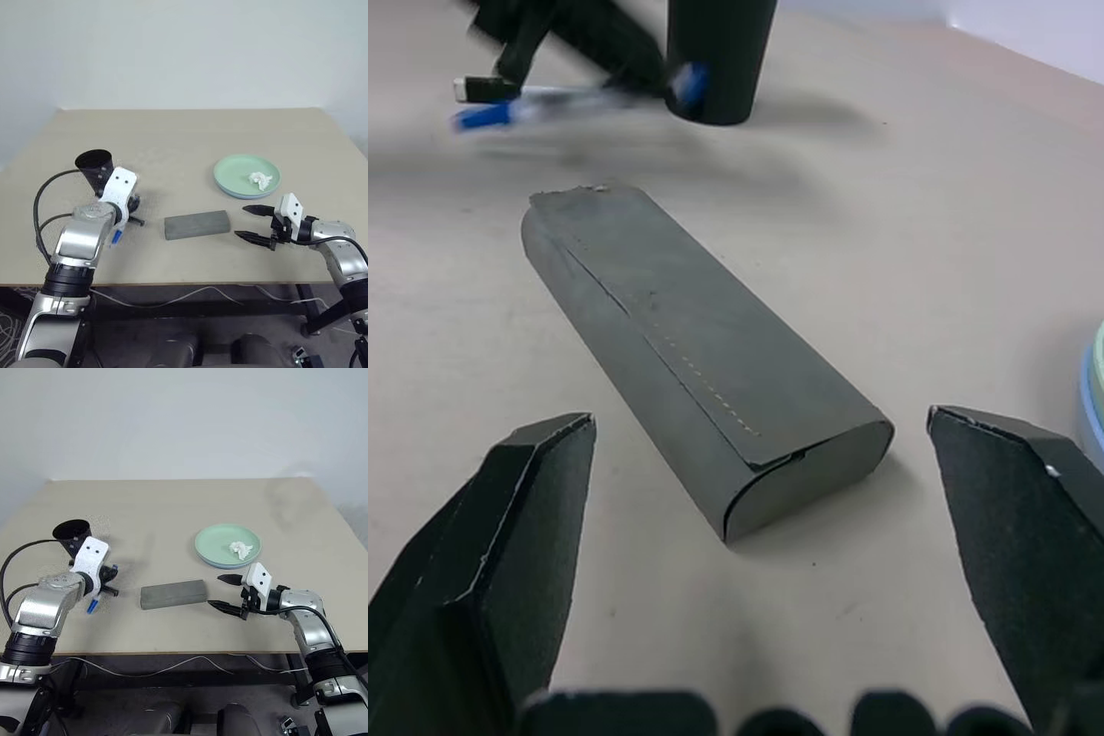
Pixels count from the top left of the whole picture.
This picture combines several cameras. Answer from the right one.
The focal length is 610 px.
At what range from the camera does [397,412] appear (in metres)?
0.167

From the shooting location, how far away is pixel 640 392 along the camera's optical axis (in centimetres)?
17.2

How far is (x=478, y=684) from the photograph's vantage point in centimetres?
6.1

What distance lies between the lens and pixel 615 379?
18.6cm

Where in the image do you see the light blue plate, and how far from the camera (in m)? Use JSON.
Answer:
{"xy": [1092, 424], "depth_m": 0.183}

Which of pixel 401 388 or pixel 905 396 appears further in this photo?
pixel 905 396

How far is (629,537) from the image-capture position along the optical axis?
152 mm

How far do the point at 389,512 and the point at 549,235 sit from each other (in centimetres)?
11.0

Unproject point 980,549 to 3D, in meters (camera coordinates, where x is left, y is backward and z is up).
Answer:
(-0.035, -0.088, -0.026)

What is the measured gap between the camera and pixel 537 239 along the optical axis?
22.0 centimetres

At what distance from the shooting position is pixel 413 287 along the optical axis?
0.209 m

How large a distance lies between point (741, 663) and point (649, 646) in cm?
2.1

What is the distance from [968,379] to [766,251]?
10.2 cm

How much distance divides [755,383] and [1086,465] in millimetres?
97

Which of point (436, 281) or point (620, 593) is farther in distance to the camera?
point (436, 281)

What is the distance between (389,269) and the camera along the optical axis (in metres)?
0.214

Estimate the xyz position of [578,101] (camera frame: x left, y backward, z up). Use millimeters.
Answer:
(94, -354, 159)

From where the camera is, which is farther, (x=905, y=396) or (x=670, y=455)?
(x=905, y=396)
